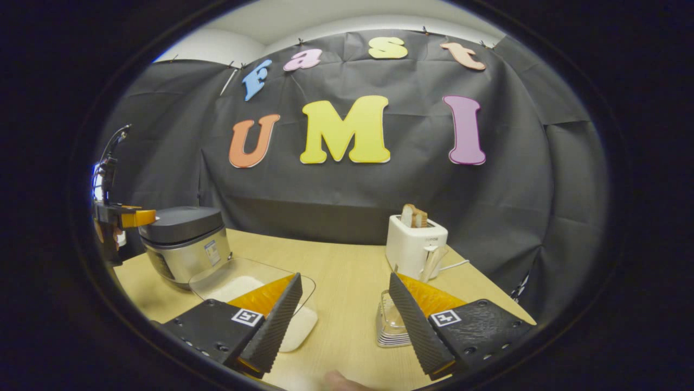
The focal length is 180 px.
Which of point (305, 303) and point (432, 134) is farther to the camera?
point (432, 134)

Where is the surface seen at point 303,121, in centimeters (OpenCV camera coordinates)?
(-16.2, -42.3, 63.6)

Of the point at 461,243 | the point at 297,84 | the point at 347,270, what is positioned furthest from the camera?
the point at 297,84

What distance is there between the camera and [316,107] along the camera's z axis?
60.7 cm

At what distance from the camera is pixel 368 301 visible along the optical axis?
331 millimetres

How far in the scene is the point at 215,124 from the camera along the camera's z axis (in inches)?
29.48

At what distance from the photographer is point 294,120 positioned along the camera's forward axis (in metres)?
0.647

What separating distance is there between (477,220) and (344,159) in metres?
0.548

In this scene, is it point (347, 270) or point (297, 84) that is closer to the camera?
point (347, 270)

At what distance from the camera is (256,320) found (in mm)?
65

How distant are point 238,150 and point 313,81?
1.727 ft

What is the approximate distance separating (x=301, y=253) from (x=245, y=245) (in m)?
0.253

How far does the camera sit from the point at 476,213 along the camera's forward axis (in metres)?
0.508

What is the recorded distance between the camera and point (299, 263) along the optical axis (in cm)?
51.4

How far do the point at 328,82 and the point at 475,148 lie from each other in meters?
0.664

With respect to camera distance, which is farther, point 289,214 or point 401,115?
point 289,214

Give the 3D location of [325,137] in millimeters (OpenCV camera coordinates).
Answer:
(-67, -320, 617)

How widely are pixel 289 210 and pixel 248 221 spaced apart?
0.274 m

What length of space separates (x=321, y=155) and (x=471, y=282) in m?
0.673

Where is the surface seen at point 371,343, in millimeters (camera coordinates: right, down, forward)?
(45, 235, 206)

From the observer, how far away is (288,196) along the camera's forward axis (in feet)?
2.281

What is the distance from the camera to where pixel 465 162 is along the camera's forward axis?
1.546 ft

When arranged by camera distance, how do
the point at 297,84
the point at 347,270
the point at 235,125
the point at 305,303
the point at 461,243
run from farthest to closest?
the point at 235,125 > the point at 297,84 > the point at 461,243 > the point at 347,270 > the point at 305,303
